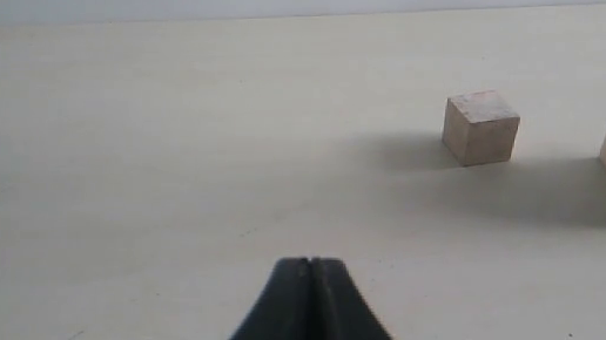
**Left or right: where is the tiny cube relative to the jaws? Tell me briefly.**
To grasp the tiny cube, the jaws have to slide right.

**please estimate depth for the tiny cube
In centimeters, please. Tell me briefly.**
The tiny cube appears at a camera distance of 41.7cm.

